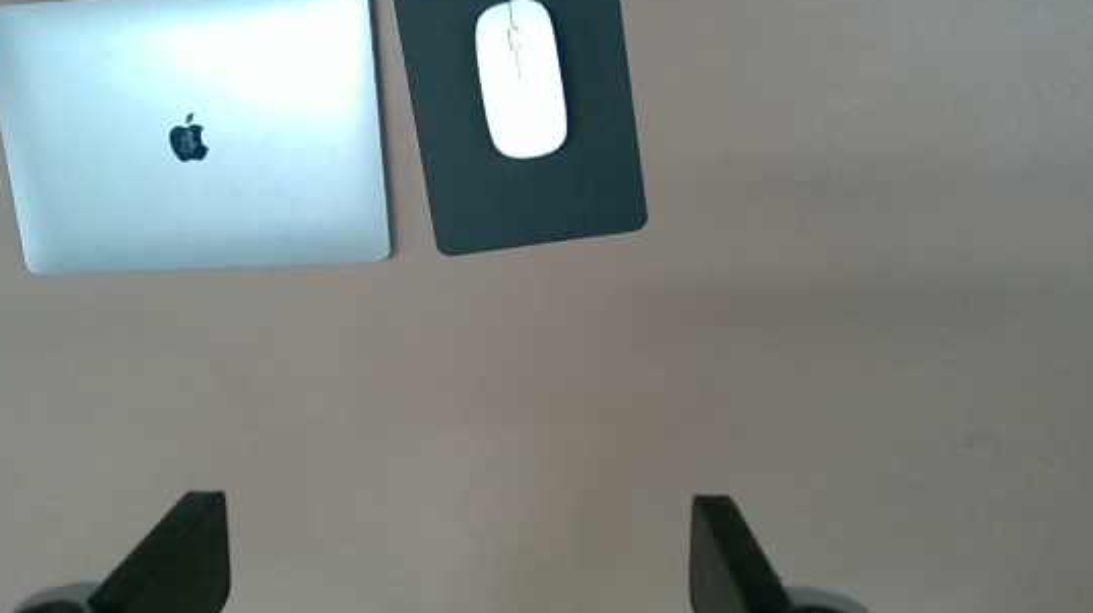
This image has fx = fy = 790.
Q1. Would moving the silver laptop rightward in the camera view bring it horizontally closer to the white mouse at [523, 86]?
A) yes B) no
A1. A

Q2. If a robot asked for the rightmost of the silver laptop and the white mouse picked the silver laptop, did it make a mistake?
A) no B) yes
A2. B

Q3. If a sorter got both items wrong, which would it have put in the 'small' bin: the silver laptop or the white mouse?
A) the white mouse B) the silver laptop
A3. B

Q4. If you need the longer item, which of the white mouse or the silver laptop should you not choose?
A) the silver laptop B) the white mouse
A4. B

